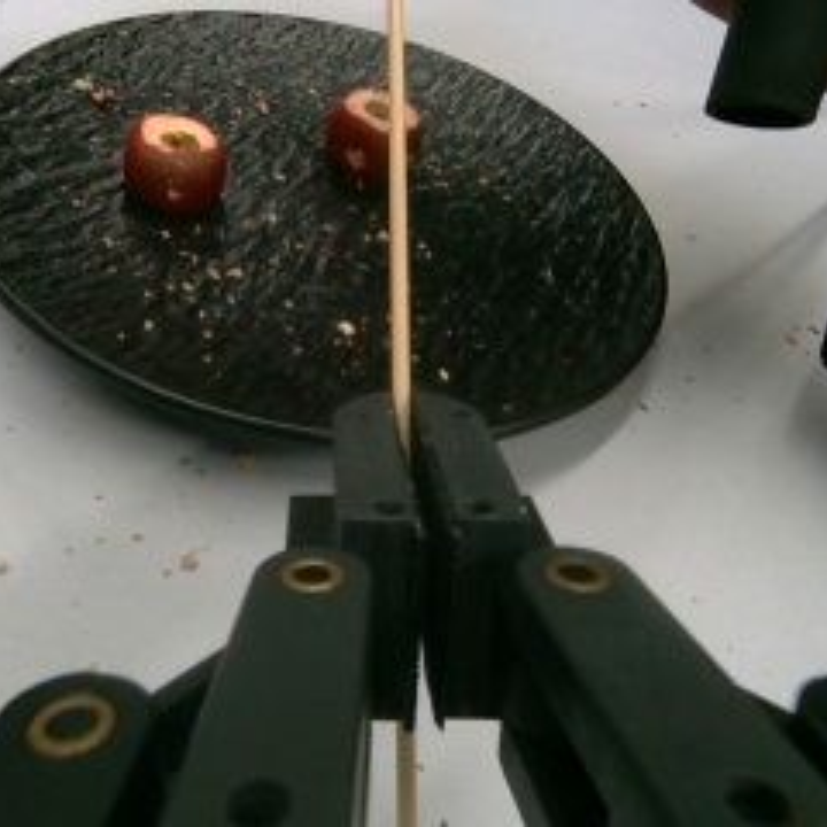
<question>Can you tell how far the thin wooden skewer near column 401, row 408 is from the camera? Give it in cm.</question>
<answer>Around 10.7 centimetres.</answer>
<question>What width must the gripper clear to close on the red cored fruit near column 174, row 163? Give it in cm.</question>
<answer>Close to 2.8 centimetres.</answer>
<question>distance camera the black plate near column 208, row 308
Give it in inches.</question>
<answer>The depth is 7.5 inches.</answer>
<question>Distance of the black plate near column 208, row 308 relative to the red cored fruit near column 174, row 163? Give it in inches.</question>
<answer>Somewhere around 1.8 inches.</answer>
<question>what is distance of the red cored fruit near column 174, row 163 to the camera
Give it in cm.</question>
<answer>Its depth is about 20.5 centimetres.</answer>
